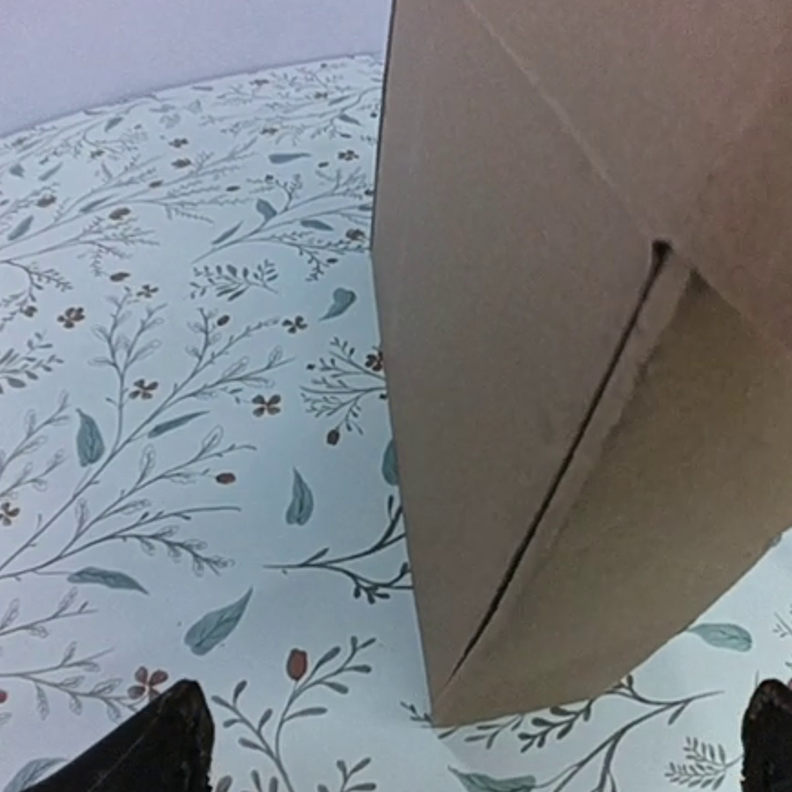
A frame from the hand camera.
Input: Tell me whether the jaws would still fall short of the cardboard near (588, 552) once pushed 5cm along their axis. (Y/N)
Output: N
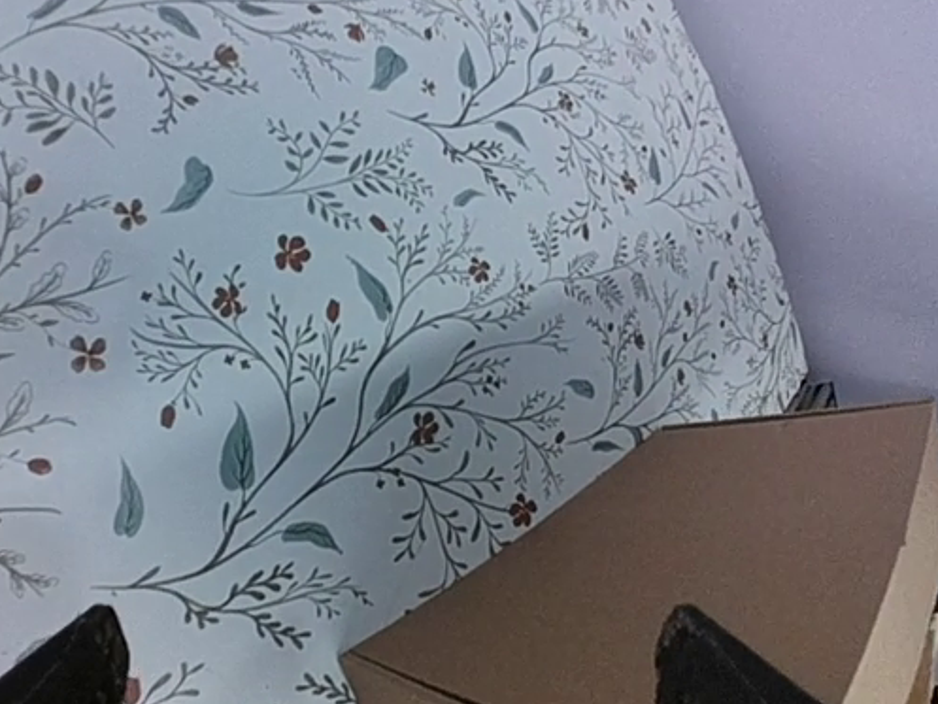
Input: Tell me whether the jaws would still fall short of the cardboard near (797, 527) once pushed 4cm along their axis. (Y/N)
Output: Y
